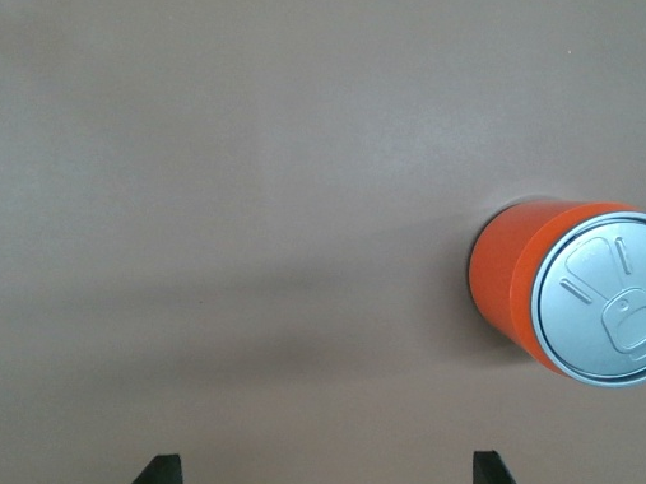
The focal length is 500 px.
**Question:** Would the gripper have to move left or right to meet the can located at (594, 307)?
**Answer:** right

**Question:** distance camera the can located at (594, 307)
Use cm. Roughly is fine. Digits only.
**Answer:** 45

